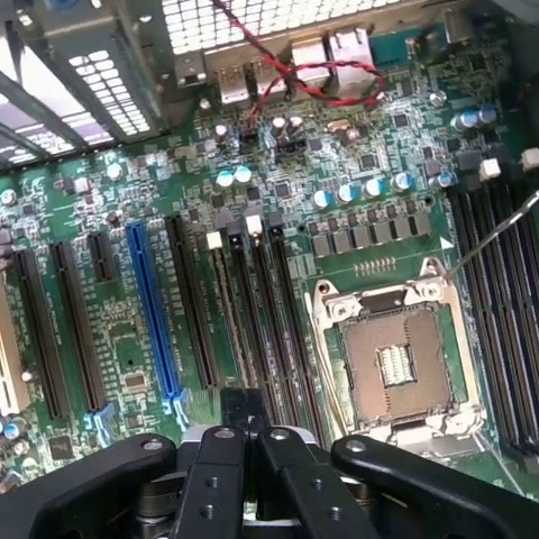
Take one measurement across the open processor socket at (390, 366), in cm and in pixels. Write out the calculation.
Real size ≈ 7.4 cm
Opposite edges: (327, 379), (469, 351)
Size in pixels = sqrt((469 - 327)^2 + (379 - 351)^2) = 145 px
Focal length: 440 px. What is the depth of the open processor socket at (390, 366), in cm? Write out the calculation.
Depth = focal length * real size / size in pixels = 440 * 7.4 / 145 = 22.5 cm
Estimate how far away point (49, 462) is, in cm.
23.7
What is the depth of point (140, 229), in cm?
22.3
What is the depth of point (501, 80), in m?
0.223
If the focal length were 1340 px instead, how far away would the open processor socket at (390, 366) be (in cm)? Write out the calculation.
Depth = focal length * real size / size in pixels = 1340 * 7.4 / 145 = 68.4 cm
